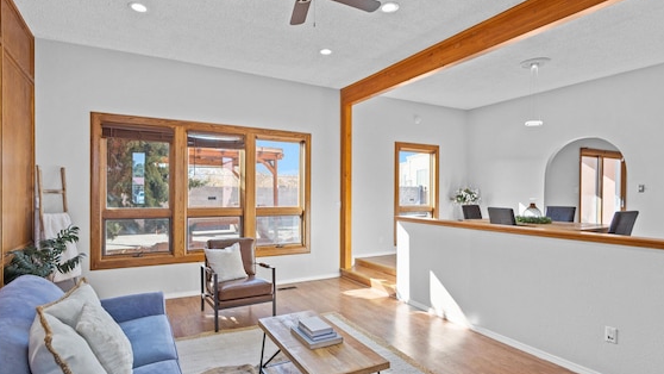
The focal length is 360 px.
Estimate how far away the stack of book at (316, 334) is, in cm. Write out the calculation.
Edge pixels: (299, 316), (333, 345)
Real size ≈ 28.4 cm
Size in pixels = √((333 − 299)² + (345 − 316)²) = 45 px
Depth = focal length × real size / size in pixels = 360 × 28.4 / 45 = 227.2 cm
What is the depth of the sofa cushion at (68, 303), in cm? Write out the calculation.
Edge pixels: (44, 312), (85, 280)
Real size ≈ 26.2 cm
Size in pixels = √((85 − 44)² + (312 − 280)²) = 52 px
Depth = focal length × real size / size in pixels = 360 × 26.2 / 52 = 181.4 cm
